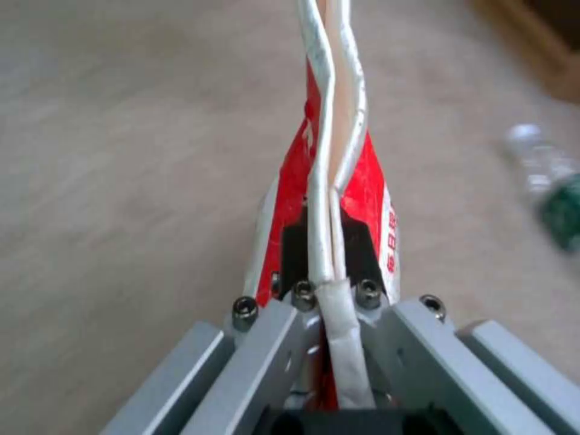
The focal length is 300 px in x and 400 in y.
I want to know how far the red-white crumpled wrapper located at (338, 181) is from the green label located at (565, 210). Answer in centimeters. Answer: 39.3
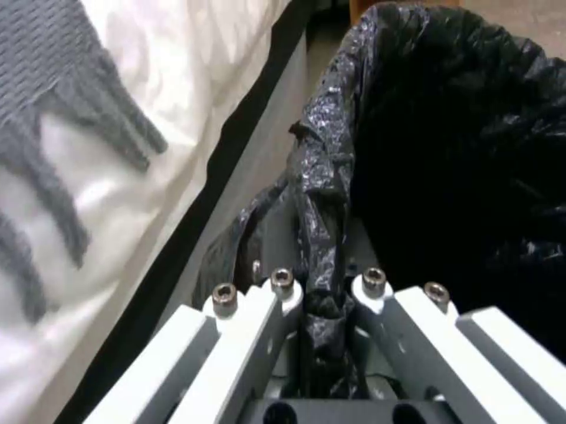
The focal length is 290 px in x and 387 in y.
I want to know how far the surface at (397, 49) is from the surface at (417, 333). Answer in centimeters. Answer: 11.6
